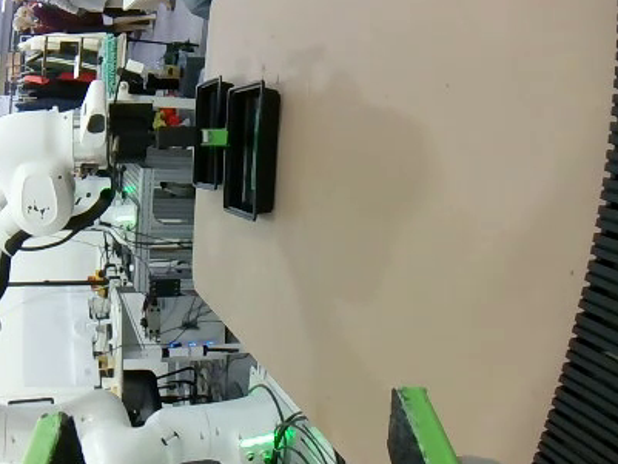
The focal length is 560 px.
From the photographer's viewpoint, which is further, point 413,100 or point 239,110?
point 239,110

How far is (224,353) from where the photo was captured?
336.4 cm

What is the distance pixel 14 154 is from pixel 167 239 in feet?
7.087

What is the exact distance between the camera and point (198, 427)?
991 mm

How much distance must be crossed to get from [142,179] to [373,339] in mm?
2261

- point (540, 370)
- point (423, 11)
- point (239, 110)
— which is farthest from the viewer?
point (239, 110)

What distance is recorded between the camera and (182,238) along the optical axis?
9.346ft

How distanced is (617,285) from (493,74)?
18.7cm

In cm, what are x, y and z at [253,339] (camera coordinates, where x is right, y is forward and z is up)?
(-8.3, 82.4, -16.3)

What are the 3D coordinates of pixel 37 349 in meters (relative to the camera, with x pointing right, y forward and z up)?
(-1.357, 2.514, -0.579)

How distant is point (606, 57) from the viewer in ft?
0.983

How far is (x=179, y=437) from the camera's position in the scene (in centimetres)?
96.8

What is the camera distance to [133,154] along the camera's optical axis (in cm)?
74.3

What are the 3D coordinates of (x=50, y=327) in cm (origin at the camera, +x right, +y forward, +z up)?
(-131.1, 257.9, -47.7)

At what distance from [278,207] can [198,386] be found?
326.4 cm

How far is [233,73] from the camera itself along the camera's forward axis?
913 mm

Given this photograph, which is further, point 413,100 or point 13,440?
point 13,440

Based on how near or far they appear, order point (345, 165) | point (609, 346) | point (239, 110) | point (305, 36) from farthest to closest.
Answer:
point (239, 110) → point (305, 36) → point (345, 165) → point (609, 346)

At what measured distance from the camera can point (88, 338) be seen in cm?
262.5

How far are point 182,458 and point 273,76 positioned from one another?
27.82 inches

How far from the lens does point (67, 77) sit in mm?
3805

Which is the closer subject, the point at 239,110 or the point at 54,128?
the point at 54,128

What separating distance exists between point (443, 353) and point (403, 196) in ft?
0.475
